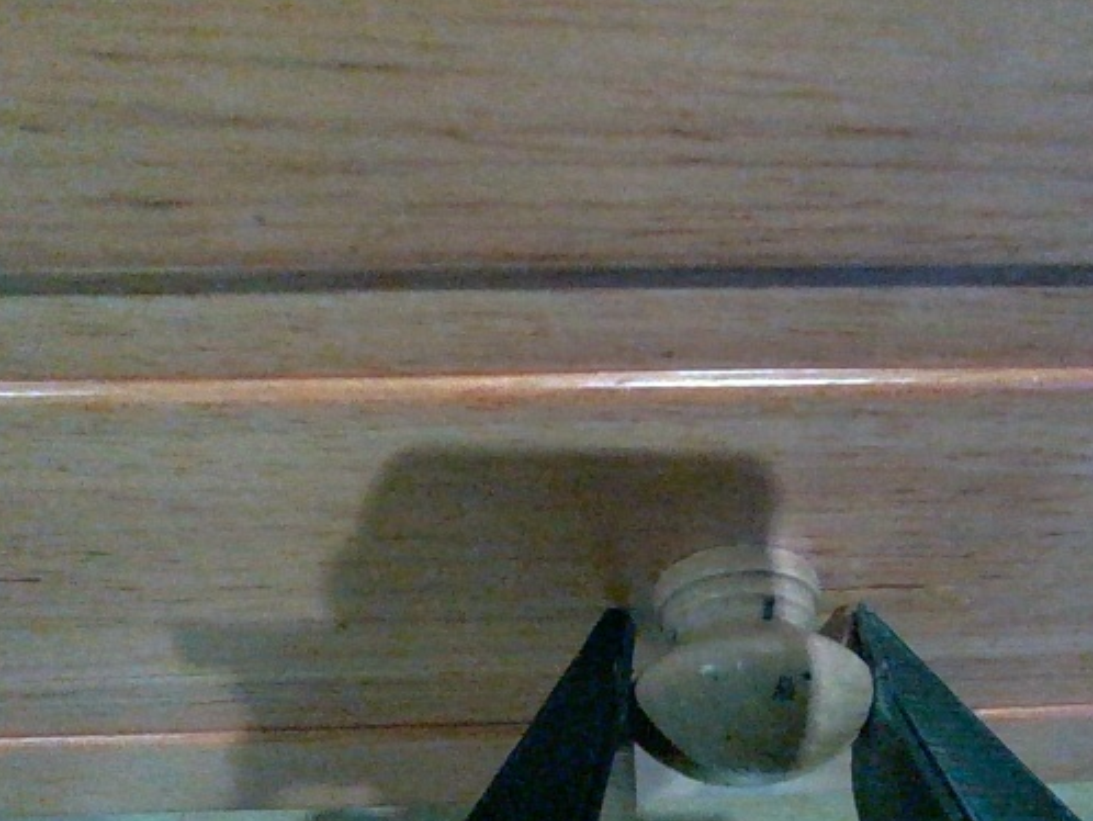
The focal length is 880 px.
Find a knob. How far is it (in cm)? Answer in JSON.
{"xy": [751, 694], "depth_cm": 8.1}
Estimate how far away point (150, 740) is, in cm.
12.9
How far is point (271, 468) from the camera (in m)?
0.076
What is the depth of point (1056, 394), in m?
0.073
